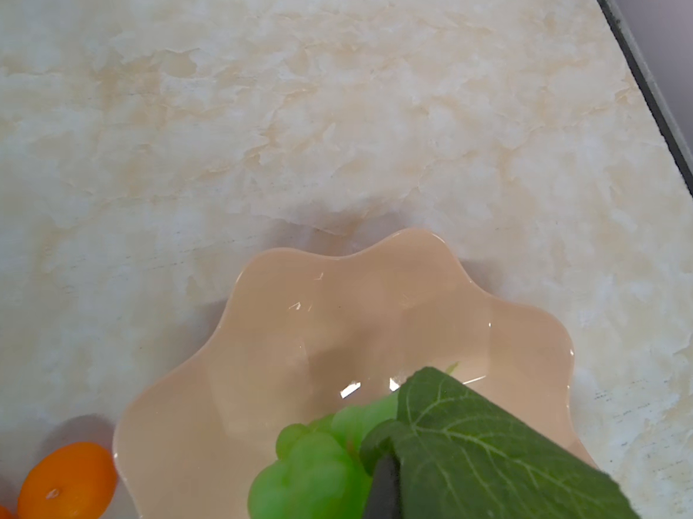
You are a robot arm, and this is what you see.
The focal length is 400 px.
I'd like the distance from the camera to the spot at x=395, y=518. I need it in m. No need to be exact. Answer in a sentence.

The picture puts the spot at x=395, y=518 at a depth of 0.08 m.

Distance, the spot at x=75, y=432 to the spot at x=153, y=457 (m)? No need to be exact. Answer in a sentence.

The spot at x=75, y=432 and the spot at x=153, y=457 are 0.09 m apart.

depth from camera for the spot at x=441, y=6
I need it in m. No need to be exact. Answer in a sentence.

From where the picture was taken, the spot at x=441, y=6 is about 0.40 m away.

Is the spot at x=153, y=457 less than 0.13 m from the camera? True or false?

False

Are the camera and the spot at x=75, y=432 less than 0.2 m apart? True or false?

False

